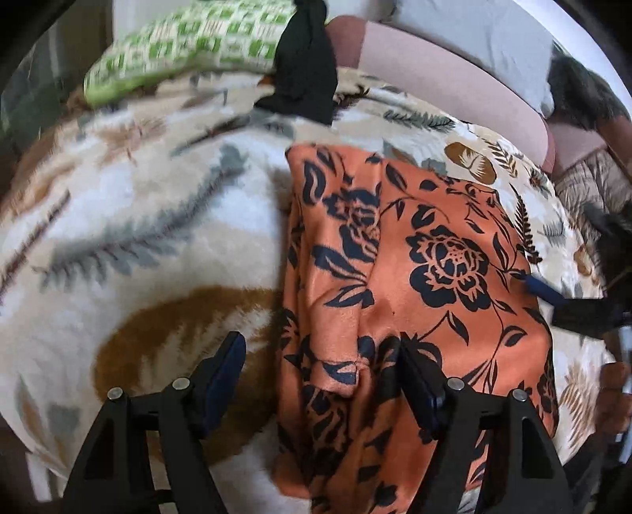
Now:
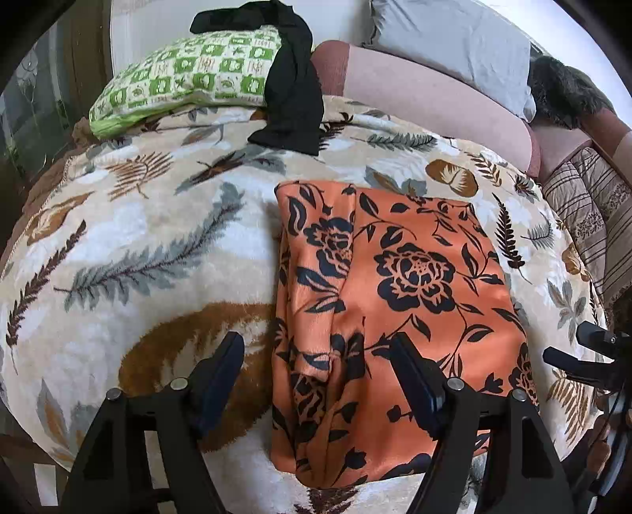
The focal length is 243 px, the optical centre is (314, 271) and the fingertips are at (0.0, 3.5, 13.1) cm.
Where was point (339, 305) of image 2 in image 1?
[368, 297]
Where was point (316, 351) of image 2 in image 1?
[340, 359]
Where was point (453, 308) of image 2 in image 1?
[489, 306]
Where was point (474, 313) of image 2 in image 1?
[508, 312]
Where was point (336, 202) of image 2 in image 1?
[358, 171]
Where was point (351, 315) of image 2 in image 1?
[382, 311]
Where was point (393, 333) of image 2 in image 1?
[426, 334]
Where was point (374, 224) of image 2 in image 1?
[403, 200]
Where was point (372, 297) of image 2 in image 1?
[403, 288]
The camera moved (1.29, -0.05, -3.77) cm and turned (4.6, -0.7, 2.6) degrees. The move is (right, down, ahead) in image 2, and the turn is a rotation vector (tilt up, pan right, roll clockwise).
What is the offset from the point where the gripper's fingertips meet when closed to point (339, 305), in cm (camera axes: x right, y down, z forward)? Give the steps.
Same point in image 1: (368, 297)
Lens distortion: small
Corrected for the turn = (368, 297) rotated by (-4.6, 0.7, -2.6) degrees = (373, 314)
Parallax in x = 373 - 339 = 34 px
Pixels from centre = 373 - 314 = 59 px
Depth = (focal length * move right - pixels from centre * move ahead) / parallax = (243 * 1.29 - 59 * (-3.77)) / 34 = (313.47 - (-222.43)) / 34 = 535.9 / 34 = 15.8 cm
Right of the camera = (x - centre x) * depth / focal length = (339 - 314) * 15.8 / 243 = 1.6 cm
Down from the camera = (y - centre y) * depth / focal length = (305 - 271) * 15.8 / 243 = 2.2 cm
Offset = (right, down, depth) - fingertips = (1.6, 2.2, 15.8) - (0.0, 3.5, 13.1) = (1.6, -1.3, 2.7) cm
Would closing now pinch that exact spot? no
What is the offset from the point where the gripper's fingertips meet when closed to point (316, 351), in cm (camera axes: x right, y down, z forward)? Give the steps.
Same point in image 1: (340, 359)
Lens distortion: small
Corrected for the turn = (340, 359) rotated by (-4.6, 0.7, -2.6) degrees = (348, 381)
Parallax in x = 348 - 316 = 32 px
Pixels from centre = 348 - 314 = 34 px
Depth = (focal length * move right - pixels from centre * move ahead) / parallax = (243 * 1.29 - 34 * (-3.77)) / 32 = (313.47 - (-128.18)) / 32 = 441.65 / 32 = 13.8 cm
Right of the camera: about 0.1 cm
Down from the camera: about 4.7 cm
Offset = (right, down, depth) - fingertips = (0.1, 4.7, 13.8) - (0.0, 3.5, 13.1) = (0.1, 1.2, 0.7) cm
Would closing now pinch that exact spot? maybe
